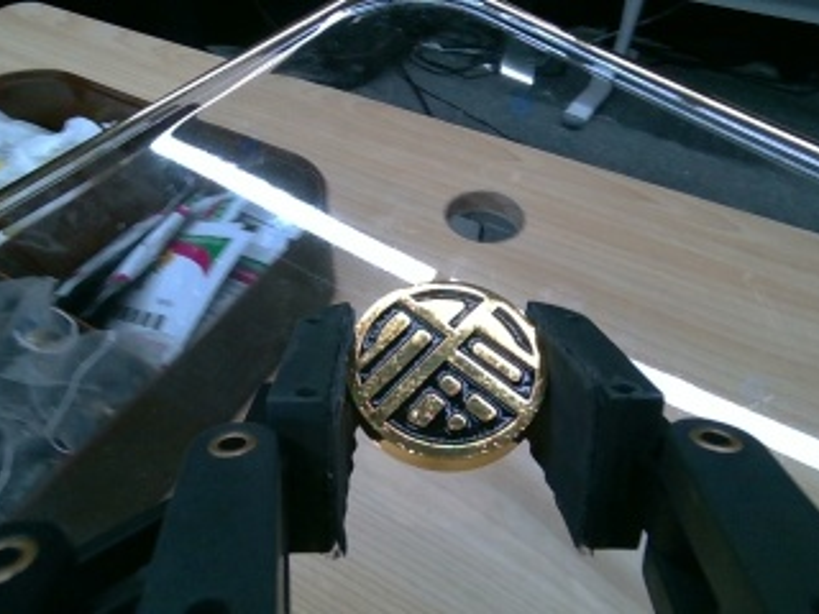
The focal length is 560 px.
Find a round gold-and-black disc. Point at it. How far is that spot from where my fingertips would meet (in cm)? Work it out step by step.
Where the fingertips would meet: at (434, 339), depth: about 11.2 cm
Round gold-and-black disc: at (446, 359), depth: about 9.0 cm
Forward = object depth - fingertip depth = 9.0 - 11.2 = -2.2 cm
Right of the fingertips: about 0.0 cm
Down from the fingertips: about 0.2 cm
Distance = sqrt(forward^2 + right^2 + down^2) = sqrt((-2.2)^2 + 0.0^2 + 0.2^2) = 2.2 cm
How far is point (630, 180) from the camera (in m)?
0.374
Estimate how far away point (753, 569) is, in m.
0.049
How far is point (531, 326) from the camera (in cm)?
9.2
